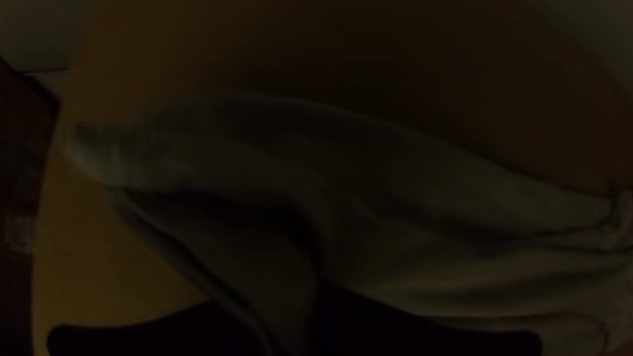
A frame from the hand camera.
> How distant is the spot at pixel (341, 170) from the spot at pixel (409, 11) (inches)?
Around 6.2 in, point to point.
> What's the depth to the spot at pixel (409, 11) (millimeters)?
It's roughly 223 mm from the lens.
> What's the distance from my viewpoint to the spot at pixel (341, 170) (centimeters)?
15.2 cm, roughly.
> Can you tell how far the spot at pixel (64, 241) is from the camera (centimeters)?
Around 13.0 cm.
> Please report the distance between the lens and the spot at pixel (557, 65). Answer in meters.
The camera is 0.279 m from the spot at pixel (557, 65).
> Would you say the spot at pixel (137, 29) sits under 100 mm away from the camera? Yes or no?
No.
